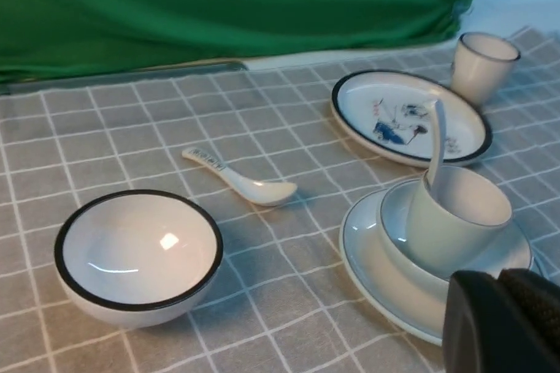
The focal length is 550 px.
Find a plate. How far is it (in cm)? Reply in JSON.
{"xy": [380, 97], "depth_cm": 69.9}
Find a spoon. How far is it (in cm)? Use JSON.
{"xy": [265, 193], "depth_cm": 50.9}
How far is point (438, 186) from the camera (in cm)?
45.3
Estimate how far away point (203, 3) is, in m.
0.655
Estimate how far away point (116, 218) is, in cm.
41.4
